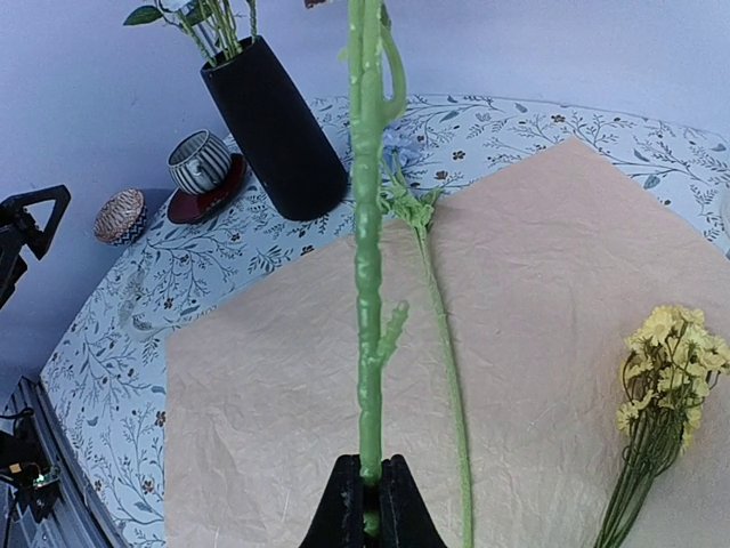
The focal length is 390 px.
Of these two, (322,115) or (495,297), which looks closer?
(495,297)

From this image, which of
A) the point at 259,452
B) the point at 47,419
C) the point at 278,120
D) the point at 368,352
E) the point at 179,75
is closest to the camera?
the point at 368,352

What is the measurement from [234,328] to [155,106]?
527 millimetres

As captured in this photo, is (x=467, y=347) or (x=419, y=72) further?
(x=419, y=72)

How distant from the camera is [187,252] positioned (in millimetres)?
519

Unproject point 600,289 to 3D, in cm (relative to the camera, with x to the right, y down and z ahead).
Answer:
(19.5, 1.5, 28.4)

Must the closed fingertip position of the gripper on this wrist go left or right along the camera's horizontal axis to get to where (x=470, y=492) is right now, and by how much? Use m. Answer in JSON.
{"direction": "right", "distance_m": 0.070}

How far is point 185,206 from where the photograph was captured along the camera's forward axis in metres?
0.58

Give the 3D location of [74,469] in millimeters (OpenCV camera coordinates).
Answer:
(-372, 252, 351)

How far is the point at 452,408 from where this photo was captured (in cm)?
27.4

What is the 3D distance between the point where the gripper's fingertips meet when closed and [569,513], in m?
0.20

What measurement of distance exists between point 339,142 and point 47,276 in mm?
574

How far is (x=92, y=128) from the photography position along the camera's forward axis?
546mm

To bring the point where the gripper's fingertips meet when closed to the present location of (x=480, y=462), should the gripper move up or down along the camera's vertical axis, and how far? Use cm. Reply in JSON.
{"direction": "down", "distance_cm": 8.2}

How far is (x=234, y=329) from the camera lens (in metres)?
0.40

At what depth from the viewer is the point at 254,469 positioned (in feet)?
0.95

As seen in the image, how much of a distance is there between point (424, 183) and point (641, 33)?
32.3 cm

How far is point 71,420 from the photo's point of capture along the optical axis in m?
0.40

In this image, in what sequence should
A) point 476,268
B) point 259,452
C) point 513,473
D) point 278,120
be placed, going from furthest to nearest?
point 278,120 > point 476,268 > point 259,452 > point 513,473

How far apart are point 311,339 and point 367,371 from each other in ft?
0.94

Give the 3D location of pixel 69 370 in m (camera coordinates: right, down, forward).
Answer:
(-0.460, 0.153, 0.465)

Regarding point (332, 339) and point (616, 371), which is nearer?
point (616, 371)

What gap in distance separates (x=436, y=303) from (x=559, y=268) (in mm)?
113

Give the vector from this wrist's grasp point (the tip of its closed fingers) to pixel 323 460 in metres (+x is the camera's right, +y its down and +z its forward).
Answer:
(-0.035, 0.096, 0.187)

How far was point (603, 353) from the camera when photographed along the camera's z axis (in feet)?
0.83

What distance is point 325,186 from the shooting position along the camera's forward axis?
1.437 feet

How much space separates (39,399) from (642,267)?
0.84 metres
